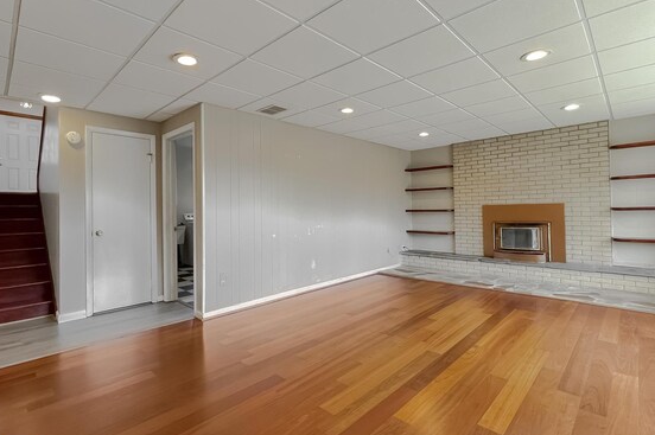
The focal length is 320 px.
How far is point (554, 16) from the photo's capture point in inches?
81.1

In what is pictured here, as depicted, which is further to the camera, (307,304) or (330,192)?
(330,192)

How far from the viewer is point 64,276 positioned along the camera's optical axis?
3.74 m

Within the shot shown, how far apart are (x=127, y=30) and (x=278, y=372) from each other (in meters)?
2.68

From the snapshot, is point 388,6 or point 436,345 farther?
point 436,345

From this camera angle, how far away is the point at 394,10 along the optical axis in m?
2.00

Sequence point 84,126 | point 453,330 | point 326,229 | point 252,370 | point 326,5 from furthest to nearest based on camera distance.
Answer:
point 326,229, point 84,126, point 453,330, point 252,370, point 326,5

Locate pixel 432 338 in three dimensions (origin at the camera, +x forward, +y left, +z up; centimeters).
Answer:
(305, -101, -116)

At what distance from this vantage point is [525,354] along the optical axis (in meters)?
2.66

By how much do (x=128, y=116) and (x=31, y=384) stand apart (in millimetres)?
3191

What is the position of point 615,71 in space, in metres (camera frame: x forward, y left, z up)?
(2.94, -2.74, 1.39)

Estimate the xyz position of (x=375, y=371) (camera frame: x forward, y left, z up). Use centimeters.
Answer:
(245, -37, -119)

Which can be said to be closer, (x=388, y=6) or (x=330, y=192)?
(x=388, y=6)

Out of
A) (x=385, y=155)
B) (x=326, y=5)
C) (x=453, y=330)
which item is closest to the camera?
(x=326, y=5)

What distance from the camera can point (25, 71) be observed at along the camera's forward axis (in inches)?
109

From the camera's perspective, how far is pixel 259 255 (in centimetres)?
427

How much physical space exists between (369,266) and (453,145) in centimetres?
302

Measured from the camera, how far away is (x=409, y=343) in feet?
9.67

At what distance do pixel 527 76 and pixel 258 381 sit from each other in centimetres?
364

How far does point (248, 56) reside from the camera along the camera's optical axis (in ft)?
8.48

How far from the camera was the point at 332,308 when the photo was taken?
13.2 feet

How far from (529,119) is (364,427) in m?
4.74

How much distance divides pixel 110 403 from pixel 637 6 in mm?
4219
